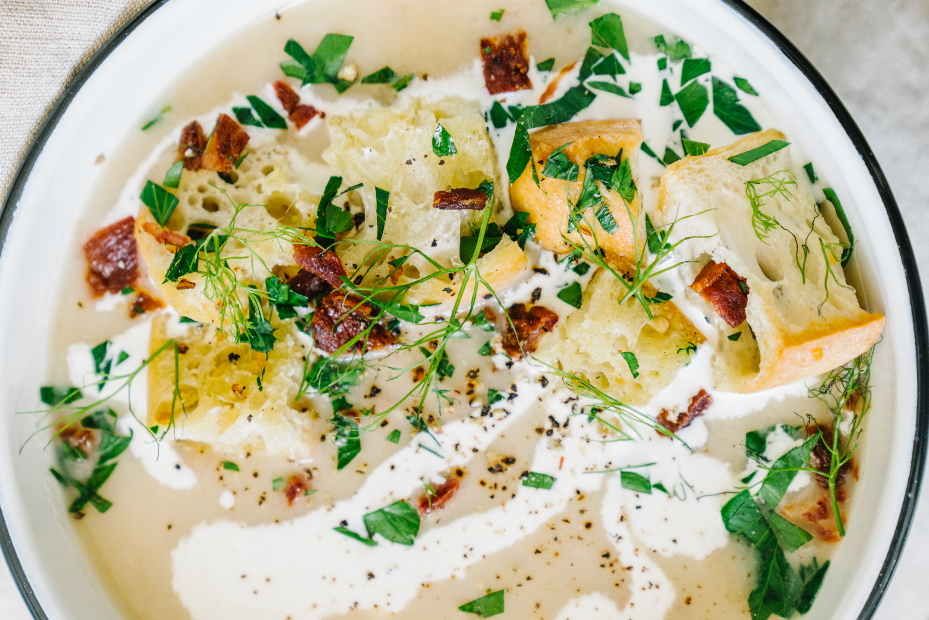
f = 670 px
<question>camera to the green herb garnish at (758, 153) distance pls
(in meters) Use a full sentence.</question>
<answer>From where the picture was taken, the green herb garnish at (758, 153) is about 0.111 meters away.</answer>
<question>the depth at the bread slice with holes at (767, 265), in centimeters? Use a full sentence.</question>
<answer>The range from the camera to the bread slice with holes at (767, 265) is 10.9 centimeters.</answer>
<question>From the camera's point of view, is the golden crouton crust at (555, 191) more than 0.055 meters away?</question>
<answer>yes</answer>
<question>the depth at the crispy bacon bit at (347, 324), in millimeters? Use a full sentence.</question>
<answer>The camera is separated from the crispy bacon bit at (347, 324) by 114 millimeters.</answer>
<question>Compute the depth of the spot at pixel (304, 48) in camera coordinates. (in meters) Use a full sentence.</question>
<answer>The spot at pixel (304, 48) sits 0.120 meters from the camera.</answer>
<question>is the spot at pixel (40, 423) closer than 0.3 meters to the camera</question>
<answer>yes</answer>
